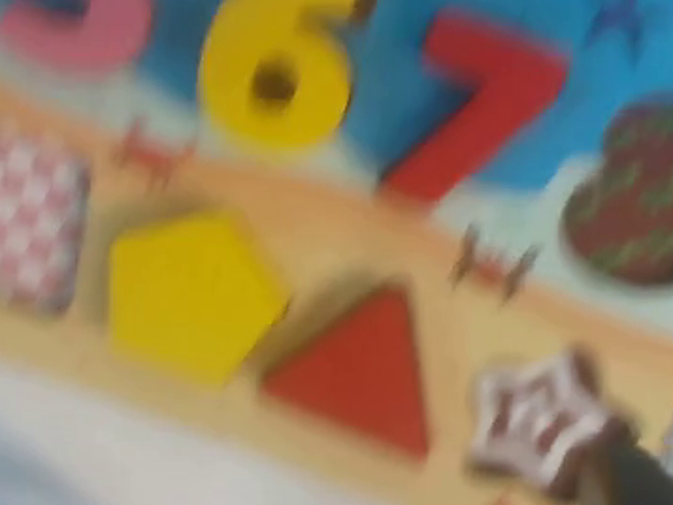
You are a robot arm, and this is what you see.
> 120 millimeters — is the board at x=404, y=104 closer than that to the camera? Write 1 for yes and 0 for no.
0
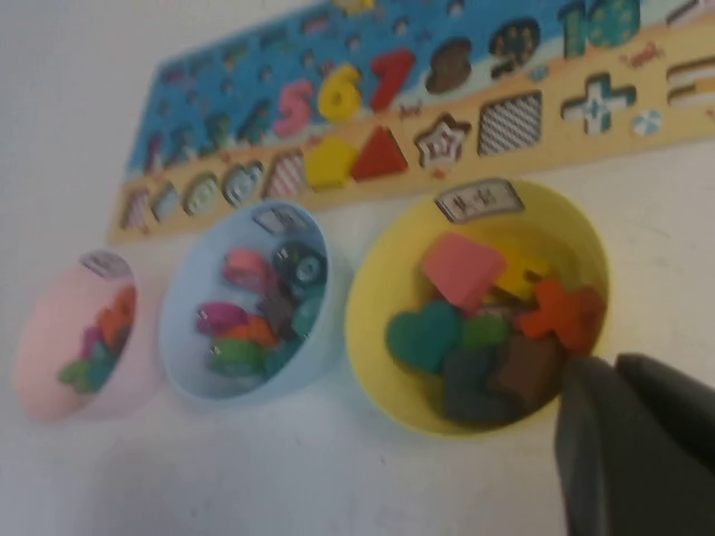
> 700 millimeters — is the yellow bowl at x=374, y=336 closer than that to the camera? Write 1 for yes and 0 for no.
1
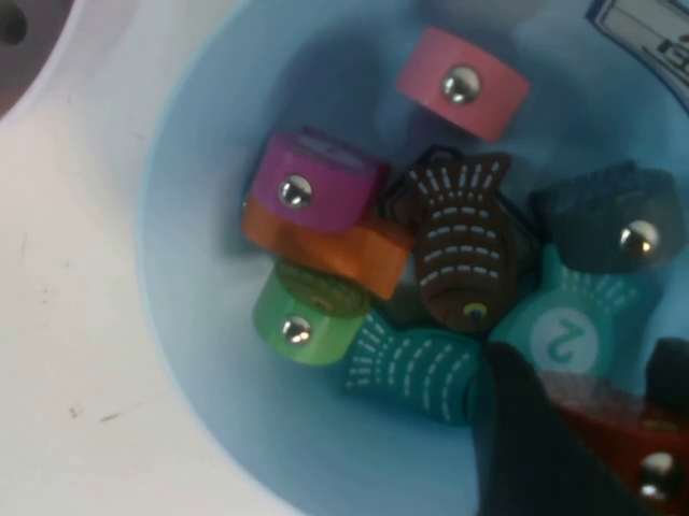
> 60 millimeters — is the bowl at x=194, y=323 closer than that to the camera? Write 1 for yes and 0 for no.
0
